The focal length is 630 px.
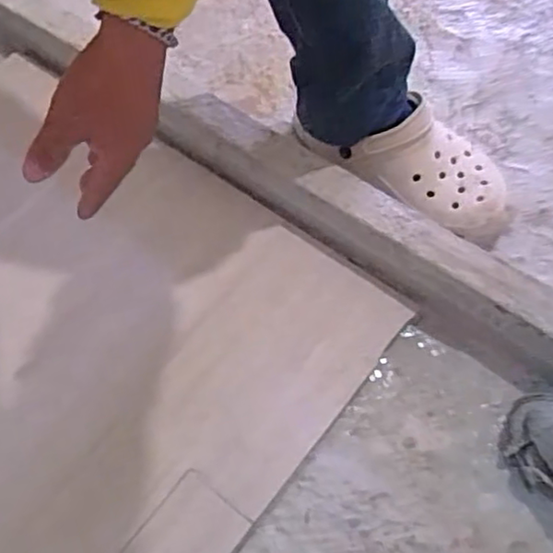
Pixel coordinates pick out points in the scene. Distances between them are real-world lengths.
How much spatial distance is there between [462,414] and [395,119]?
0.997 feet

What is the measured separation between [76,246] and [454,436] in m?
0.419

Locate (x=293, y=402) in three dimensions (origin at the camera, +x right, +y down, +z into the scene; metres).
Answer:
(0.014, 0.117, 0.585)

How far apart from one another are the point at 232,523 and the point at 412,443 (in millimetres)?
181

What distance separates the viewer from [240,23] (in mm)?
851

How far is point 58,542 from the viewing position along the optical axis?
1.697ft

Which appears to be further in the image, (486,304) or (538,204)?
(538,204)

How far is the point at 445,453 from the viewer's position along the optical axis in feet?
1.925

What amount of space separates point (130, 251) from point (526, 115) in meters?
0.483

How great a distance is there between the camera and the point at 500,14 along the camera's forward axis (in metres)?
0.872

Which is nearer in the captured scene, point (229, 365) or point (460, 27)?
point (229, 365)

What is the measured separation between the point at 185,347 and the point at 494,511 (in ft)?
1.010

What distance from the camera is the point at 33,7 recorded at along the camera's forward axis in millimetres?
769

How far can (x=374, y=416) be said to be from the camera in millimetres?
604

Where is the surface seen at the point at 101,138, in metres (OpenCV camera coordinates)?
(-0.119, -0.093, 0.424)

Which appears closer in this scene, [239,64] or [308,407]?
[308,407]

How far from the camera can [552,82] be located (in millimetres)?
814

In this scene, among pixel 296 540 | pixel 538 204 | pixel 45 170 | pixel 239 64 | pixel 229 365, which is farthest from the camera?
pixel 239 64

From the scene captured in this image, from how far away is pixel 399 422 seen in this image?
601mm

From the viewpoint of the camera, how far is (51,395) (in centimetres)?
57.8

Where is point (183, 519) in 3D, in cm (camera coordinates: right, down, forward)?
(-8.1, 21.4, 53.6)

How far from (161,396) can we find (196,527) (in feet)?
0.401

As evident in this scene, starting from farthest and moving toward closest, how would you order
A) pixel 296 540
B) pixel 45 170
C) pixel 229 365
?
pixel 229 365
pixel 296 540
pixel 45 170
